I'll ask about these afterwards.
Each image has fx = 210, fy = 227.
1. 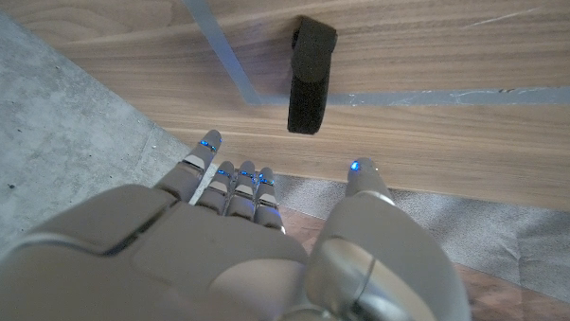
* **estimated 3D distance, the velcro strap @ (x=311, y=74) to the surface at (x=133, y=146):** 353 millimeters
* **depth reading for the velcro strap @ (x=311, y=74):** 140 millimeters
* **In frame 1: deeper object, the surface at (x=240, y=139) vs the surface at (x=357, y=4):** The surface at (x=240, y=139)
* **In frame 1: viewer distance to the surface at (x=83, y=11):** 190 millimeters
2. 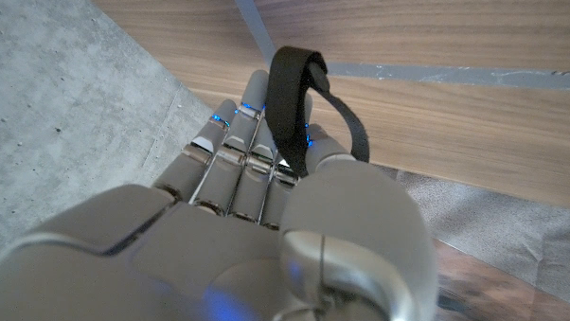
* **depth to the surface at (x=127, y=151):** 339 millimeters
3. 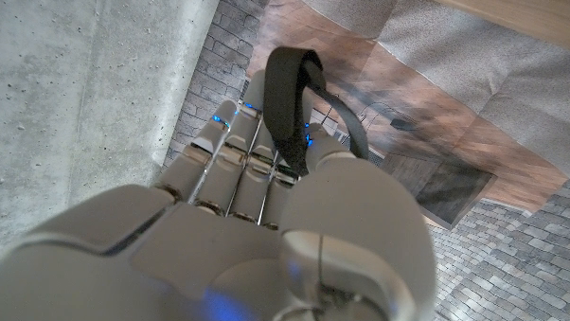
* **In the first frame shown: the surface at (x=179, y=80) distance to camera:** 249 millimeters
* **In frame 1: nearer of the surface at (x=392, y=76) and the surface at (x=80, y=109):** The surface at (x=392, y=76)
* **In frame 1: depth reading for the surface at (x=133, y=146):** 354 millimeters
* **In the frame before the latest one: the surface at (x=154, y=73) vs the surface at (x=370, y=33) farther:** The surface at (x=154, y=73)
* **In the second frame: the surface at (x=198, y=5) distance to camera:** 207 millimeters
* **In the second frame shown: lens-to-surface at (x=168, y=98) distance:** 386 millimeters
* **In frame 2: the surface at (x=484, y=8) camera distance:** 132 millimeters
